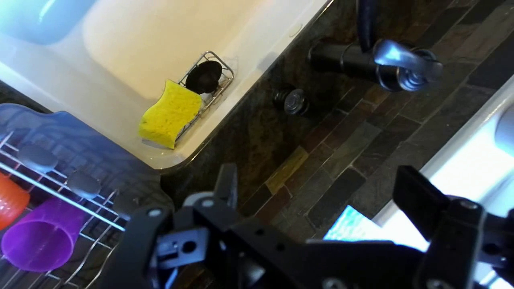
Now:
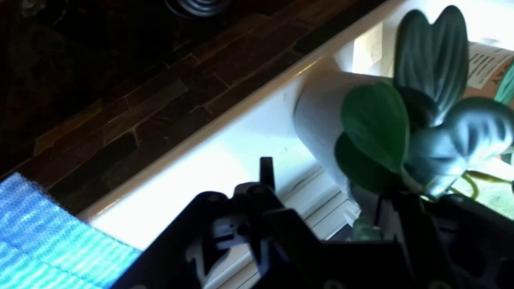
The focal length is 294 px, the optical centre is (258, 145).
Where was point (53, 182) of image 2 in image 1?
[308, 209]
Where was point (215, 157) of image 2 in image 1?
[446, 177]
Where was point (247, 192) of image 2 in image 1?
on the gripper
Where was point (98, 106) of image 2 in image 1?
[302, 152]
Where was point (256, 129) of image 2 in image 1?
[470, 152]
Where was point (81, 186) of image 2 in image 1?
[338, 209]
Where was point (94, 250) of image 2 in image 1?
hidden
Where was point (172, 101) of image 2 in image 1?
[373, 141]
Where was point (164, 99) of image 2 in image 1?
[363, 140]
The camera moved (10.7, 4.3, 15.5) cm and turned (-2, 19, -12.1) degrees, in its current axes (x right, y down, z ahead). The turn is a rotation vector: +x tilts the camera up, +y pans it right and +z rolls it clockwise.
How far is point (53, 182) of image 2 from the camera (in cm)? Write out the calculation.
Same point in image 1: (308, 209)
Lens distortion: small
Corrected for the turn = (308, 209) rotated by (2, -19, 12.1) degrees = (197, 197)
Disparity in x = 197 − 53 = 144 px
Pixels from centre = 197 − 258 = -61 px
Depth = (focal length × move right − pixels from centre × move ahead) ÷ disparity = (294 × 10.7 − (-61) × 15.5) ÷ 144 = (3145.8 − (-945.5)) ÷ 144 = 4091.3 ÷ 144 = 28.4 cm
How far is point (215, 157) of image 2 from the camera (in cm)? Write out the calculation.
Same point in image 1: (446, 177)
Lens distortion: small
Corrected for the turn = (446, 177) rotated by (2, -19, 12.1) degrees = (321, 187)
Disparity in x = 321 − 215 = 106 px
Pixels from centre = 321 − 258 = 63 px
Depth = (focal length × move right − pixels from centre × move ahead) ÷ disparity = (294 × 10.7 − 63 × 15.5) ÷ 106 = (3145.8 − 976.5) ÷ 106 = 2169.3 ÷ 106 = 20.5 cm
